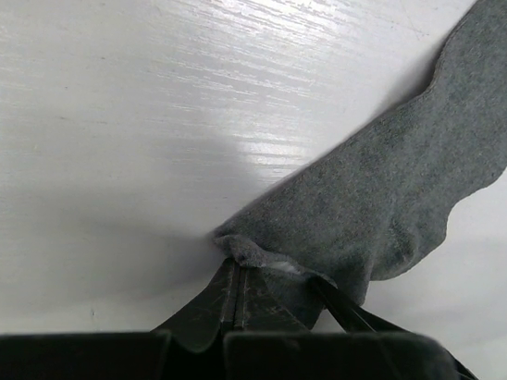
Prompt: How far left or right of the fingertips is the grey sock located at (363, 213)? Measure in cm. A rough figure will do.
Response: Right by 5cm

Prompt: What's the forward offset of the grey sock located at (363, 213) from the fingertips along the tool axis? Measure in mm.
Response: 26mm

